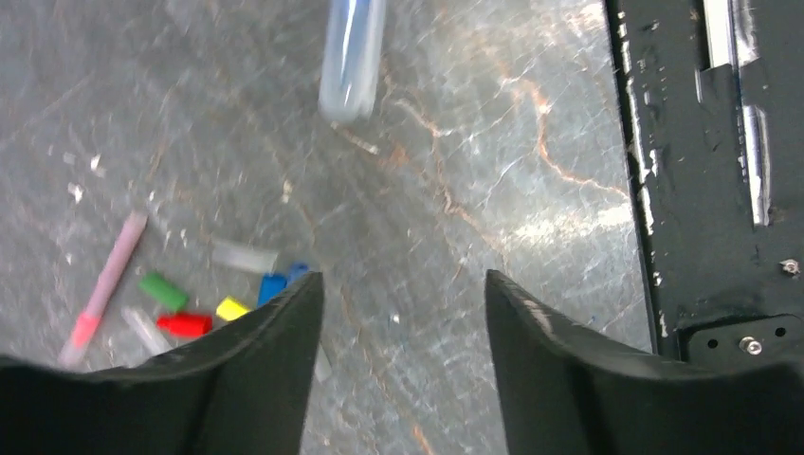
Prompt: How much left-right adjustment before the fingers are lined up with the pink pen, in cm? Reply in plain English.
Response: It's 23.0cm left.

